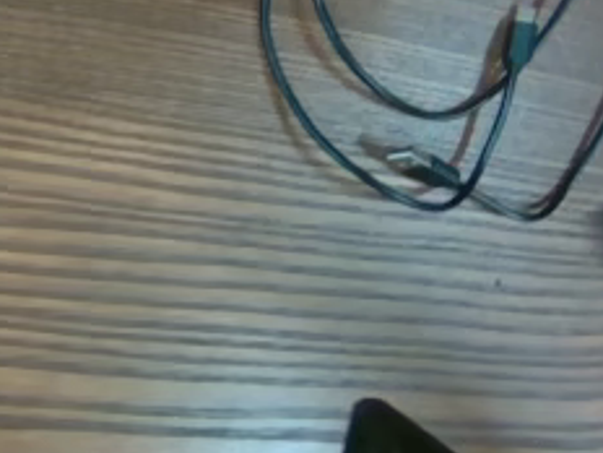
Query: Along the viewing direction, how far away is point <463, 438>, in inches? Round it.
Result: 16in.
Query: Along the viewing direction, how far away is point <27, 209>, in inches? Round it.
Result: 11in.
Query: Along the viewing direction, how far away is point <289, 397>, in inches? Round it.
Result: 14in.
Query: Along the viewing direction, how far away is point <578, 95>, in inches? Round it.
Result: 15in.
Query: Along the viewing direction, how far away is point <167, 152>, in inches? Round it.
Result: 12in.
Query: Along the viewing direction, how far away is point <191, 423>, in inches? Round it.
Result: 13in.
